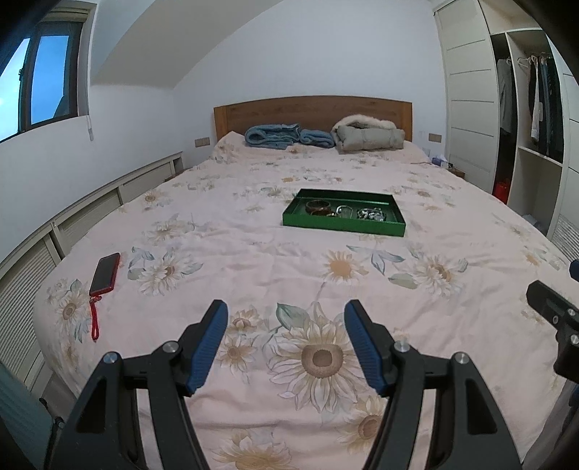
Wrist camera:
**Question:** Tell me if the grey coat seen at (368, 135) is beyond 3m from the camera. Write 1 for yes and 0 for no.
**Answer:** 0

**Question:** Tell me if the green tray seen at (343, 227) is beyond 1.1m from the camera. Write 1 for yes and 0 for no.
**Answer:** 0

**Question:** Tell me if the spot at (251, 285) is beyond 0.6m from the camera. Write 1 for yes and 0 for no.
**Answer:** 0

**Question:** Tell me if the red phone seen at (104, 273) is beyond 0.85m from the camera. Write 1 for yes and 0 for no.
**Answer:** 0

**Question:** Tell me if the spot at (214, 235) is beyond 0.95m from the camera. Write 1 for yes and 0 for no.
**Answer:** 0

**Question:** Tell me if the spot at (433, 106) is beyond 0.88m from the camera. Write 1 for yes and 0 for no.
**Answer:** 1

